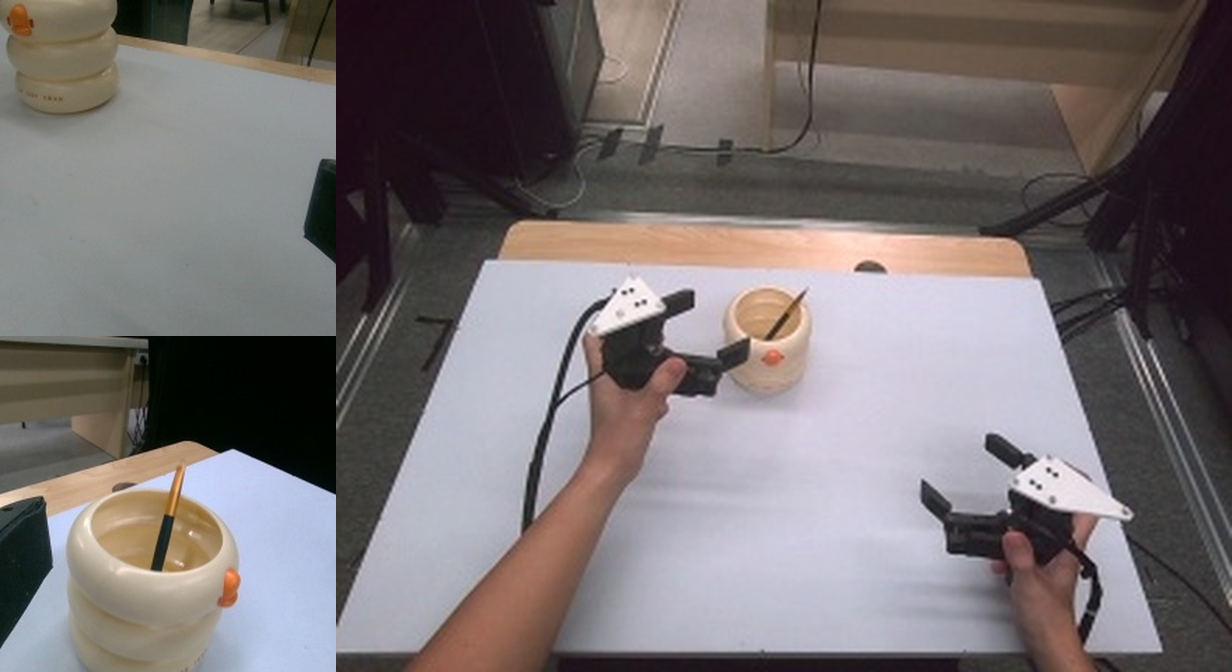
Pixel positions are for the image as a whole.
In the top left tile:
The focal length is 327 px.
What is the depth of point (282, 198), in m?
0.211
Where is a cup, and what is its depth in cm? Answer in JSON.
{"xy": [62, 57], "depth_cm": 26.8}
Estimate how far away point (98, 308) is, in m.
0.157
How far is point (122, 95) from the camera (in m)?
0.336
